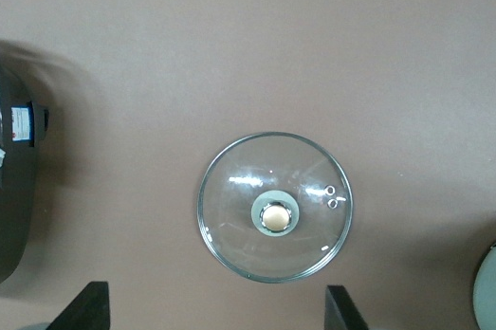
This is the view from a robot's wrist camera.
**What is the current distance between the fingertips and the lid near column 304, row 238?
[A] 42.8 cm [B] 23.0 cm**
[A]

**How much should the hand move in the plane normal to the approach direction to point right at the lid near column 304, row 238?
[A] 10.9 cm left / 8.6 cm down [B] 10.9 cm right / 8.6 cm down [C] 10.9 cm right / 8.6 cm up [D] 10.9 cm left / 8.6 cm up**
[B]

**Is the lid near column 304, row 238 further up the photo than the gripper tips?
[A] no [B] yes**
[B]

